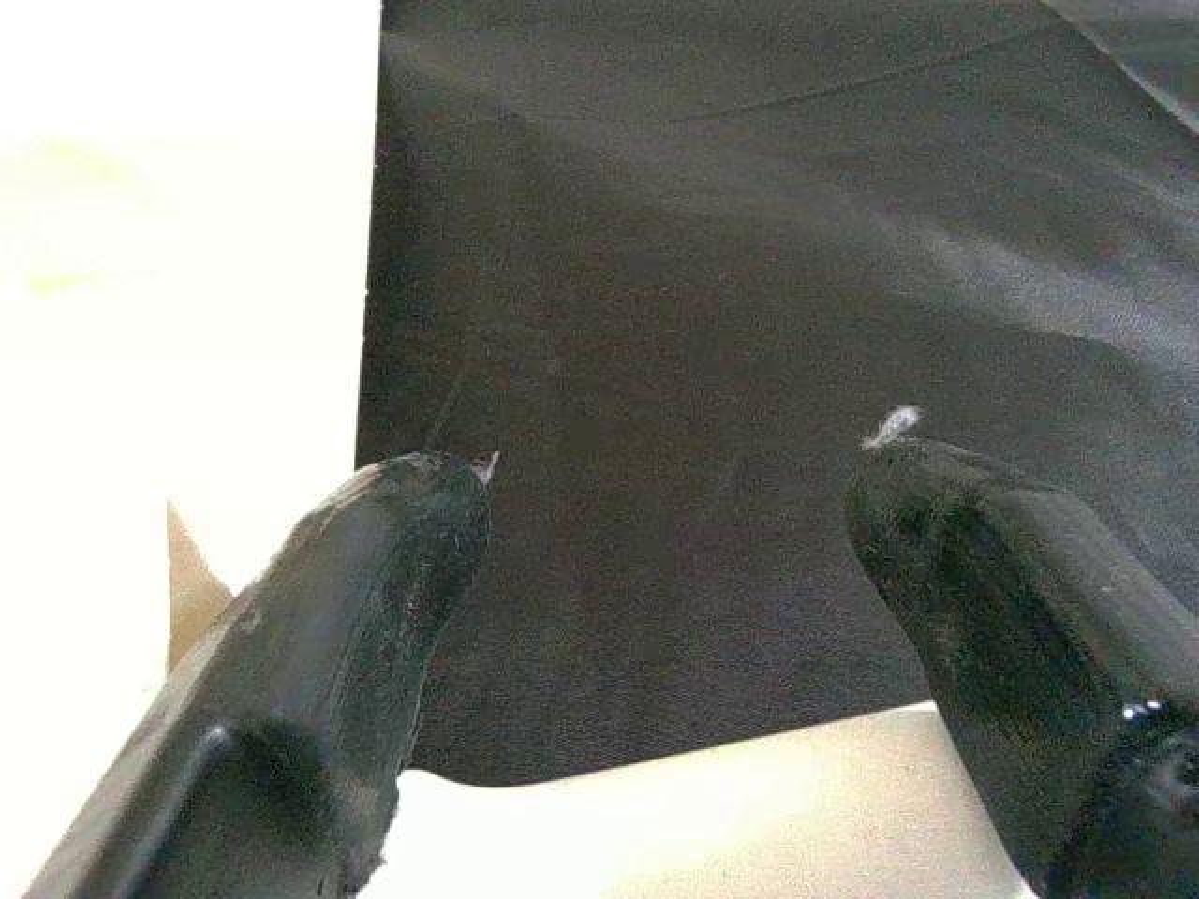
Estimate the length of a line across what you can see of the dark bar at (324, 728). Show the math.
Actual size ≈ 2.2 cm
Opposite edges: (197, 643), (395, 775)
Apparent size = √((395 − 197)² + (775 − 643)²) = 238 px
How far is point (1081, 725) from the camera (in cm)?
6.1
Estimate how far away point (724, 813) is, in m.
0.093
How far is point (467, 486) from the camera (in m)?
0.091
